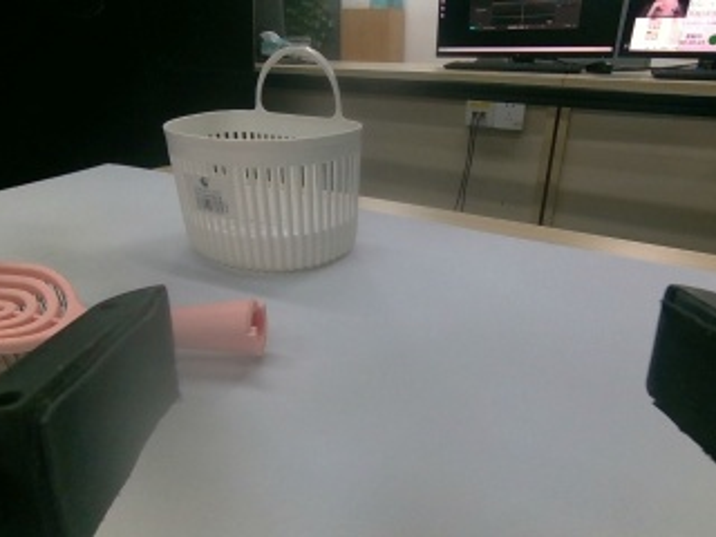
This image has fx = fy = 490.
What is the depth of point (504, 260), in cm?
38.9
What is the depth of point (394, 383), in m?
0.251
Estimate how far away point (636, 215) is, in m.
1.405
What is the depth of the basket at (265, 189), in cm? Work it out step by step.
True size: about 13.9 cm
Opposite edges: (168, 151), (359, 151)
Size in pixels = 359 - 168 = 191 px
Distance from the camera = focal length * true size / size in pixels = 490 * 13.9 / 191 = 35.7 cm
